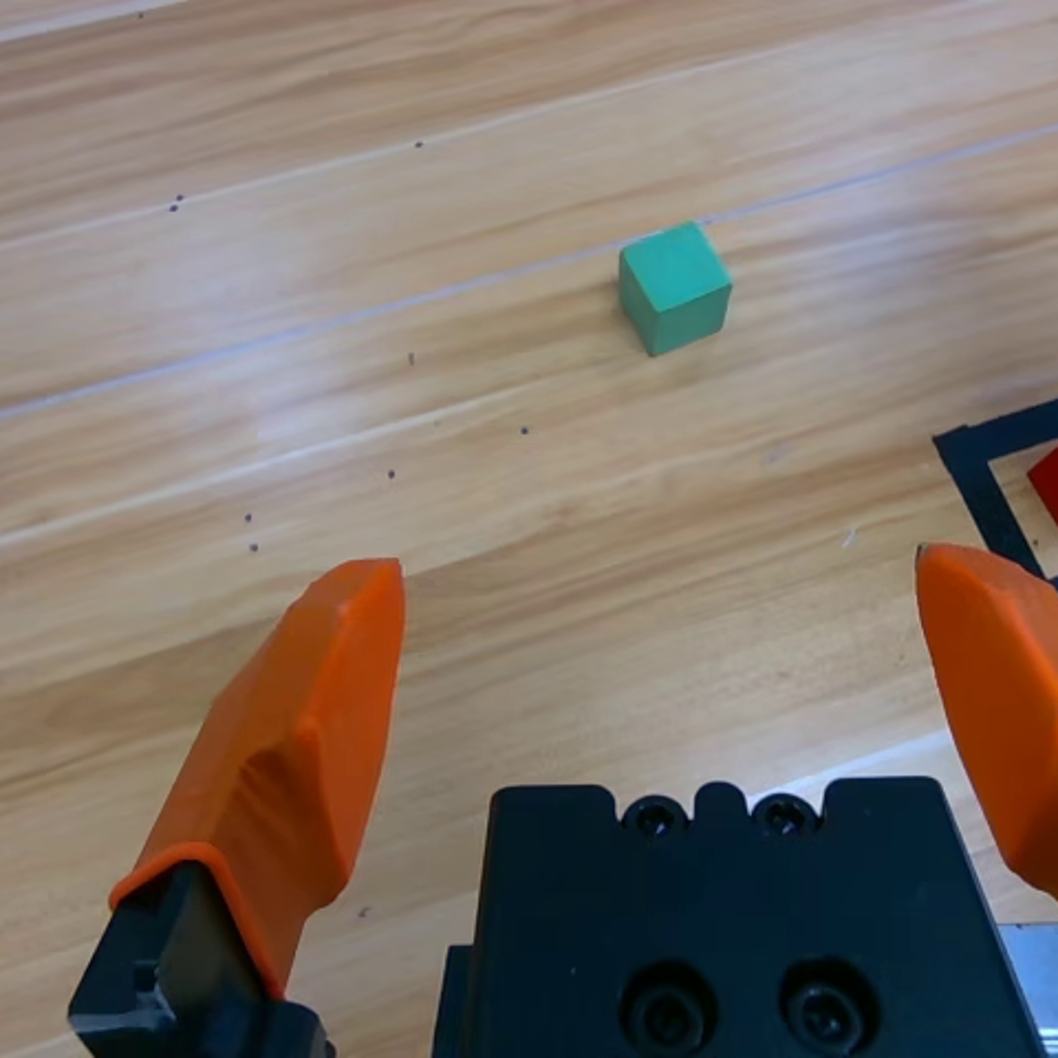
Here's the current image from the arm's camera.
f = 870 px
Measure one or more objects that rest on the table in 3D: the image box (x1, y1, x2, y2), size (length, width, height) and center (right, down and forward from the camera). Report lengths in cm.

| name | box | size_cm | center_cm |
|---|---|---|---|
| green cube | [619, 223, 732, 357] | [4.6, 4.5, 4.0] | [6.9, -11.2, 42.1] |

